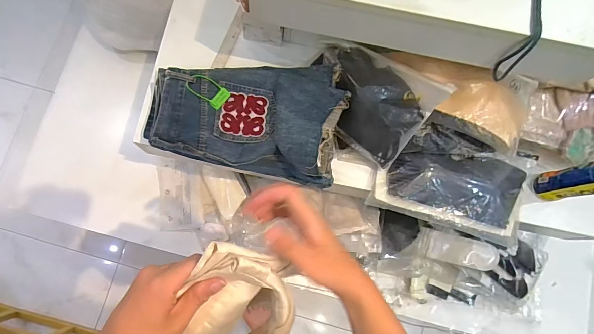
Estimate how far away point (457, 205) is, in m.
0.717
